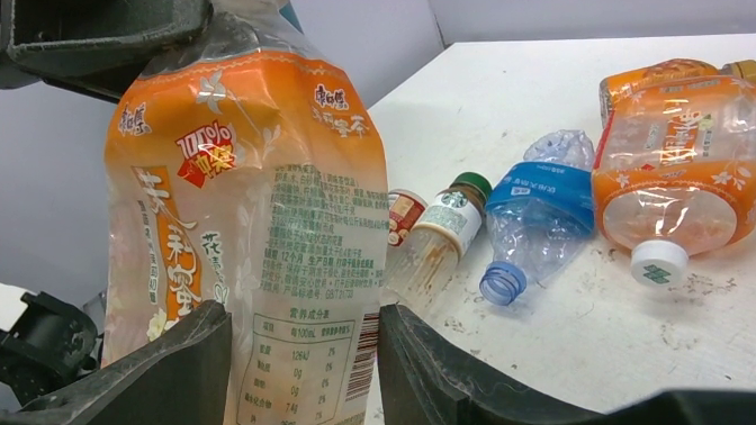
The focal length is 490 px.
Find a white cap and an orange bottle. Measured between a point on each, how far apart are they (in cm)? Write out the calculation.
White cap: at (659, 258), depth ≈ 30.8 cm
Orange bottle: at (620, 86), depth ≈ 44.8 cm
Difference in the image plane ≈ 17.1 cm
Depth difference = 44.8 - 30.8 = 14.0 cm
Straight-line distance = √(difference in the image plane² + depth difference²) = √(17.1² + 14.0²) = 22.1 cm
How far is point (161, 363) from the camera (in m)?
0.092
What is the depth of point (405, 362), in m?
0.104
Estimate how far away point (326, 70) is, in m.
0.140
